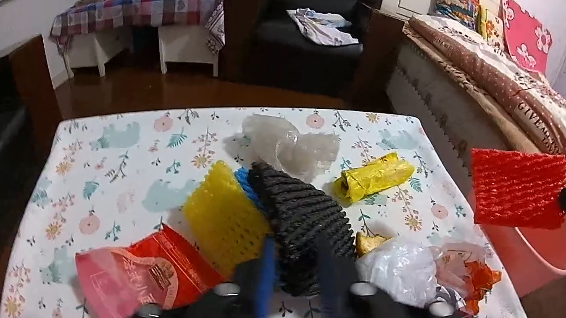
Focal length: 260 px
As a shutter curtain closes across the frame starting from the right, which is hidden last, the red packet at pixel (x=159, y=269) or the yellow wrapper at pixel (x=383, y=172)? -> The red packet.
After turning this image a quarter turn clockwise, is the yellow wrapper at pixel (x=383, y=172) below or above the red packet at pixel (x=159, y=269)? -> Below.
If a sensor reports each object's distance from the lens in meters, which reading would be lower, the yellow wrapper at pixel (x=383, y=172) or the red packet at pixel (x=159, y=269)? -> The red packet.
